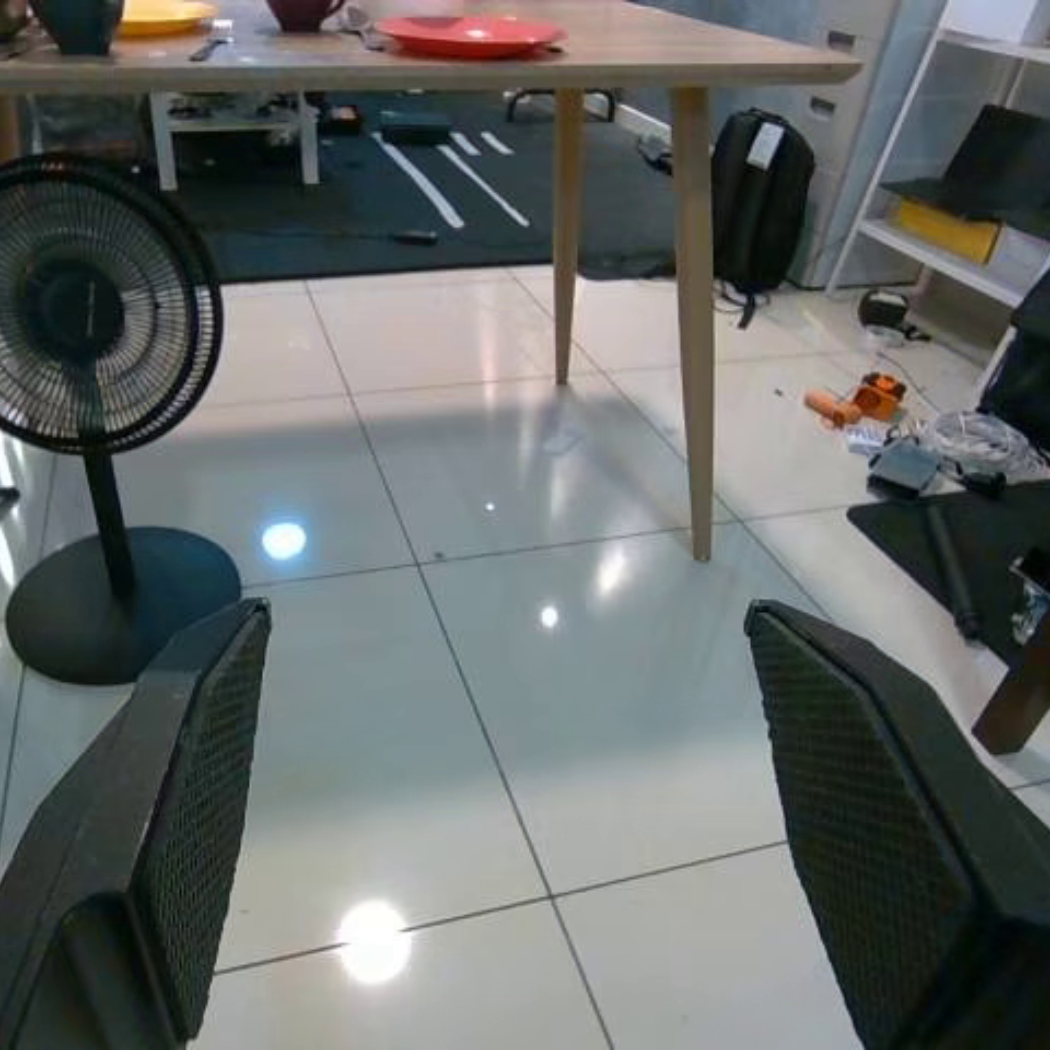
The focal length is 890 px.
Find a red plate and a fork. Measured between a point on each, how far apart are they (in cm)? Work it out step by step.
Red plate: pixel (495, 38), depth ≈ 88.6 cm
Fork: pixel (204, 53), depth ≈ 83.5 cm
Difference across the image ≈ 28.3 cm
Depth difference = 88.6 − 83.5 = 5.1 cm
Straight-line distance = √(difference across the image² + depth difference²) = √(28.3² + 5.1²) = 28.8 cm
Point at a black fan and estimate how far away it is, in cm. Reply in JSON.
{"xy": [73, 296], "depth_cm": 92.4}
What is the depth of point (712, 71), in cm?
92.6
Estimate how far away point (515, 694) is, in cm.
109.0
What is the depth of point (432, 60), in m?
0.884
